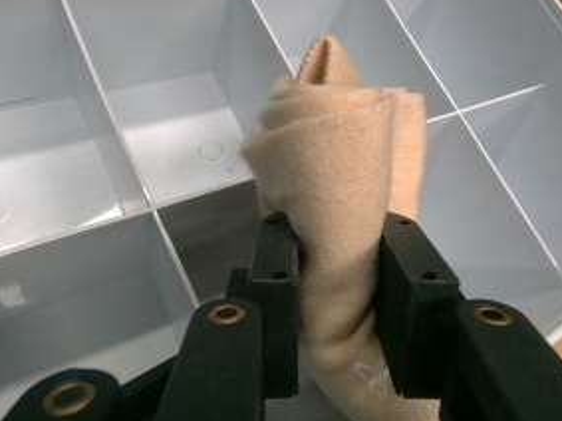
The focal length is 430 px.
Let me know the depth of the rolled beige cloth near (338, 153). (Unit: inches) No need to be exact. 3 inches.
how far away is point (48, 261) from point (495, 322)
(Unit: inches) No need to be exact. 4 inches.
what's the real distance the rolled beige cloth near (338, 153) to point (441, 143)
(Unit: inches) No need to be exact. 5 inches.
What's the distance to point (48, 261) from the camera position in inches? No need to be exact. 5 inches.
How far away from the viewer does point (74, 42) sit in inches? No need to be exact. 5 inches.
point (495, 322) or point (441, 143) nearer to camera Point (495, 322).
